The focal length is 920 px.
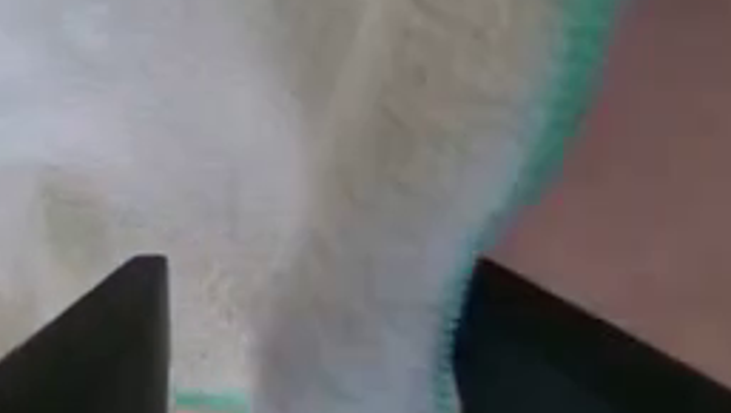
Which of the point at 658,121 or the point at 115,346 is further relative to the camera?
the point at 658,121

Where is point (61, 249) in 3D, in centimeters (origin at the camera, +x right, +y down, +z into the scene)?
(-6.5, 0.9, 19.3)

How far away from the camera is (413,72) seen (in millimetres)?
110

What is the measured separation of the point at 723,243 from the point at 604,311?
1.9cm

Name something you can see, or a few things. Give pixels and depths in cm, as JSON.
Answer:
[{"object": "pale olive-green cloth", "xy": [191, 38], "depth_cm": 14.9}]

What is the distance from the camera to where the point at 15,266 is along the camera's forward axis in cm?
20.9

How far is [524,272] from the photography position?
135 millimetres

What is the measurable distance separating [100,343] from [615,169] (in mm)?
72

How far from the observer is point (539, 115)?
0.11 metres

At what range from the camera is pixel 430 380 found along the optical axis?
0.12 meters

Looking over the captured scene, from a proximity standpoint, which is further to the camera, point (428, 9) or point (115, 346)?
point (428, 9)

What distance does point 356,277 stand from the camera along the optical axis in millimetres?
120

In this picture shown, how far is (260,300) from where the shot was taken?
16.0 cm

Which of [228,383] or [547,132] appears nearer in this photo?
[547,132]

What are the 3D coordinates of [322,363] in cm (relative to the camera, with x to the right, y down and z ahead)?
(-0.6, 2.1, 12.6)

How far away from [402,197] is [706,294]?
3.9cm

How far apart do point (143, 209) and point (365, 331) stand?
6.7cm

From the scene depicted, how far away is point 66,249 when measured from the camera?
192 mm
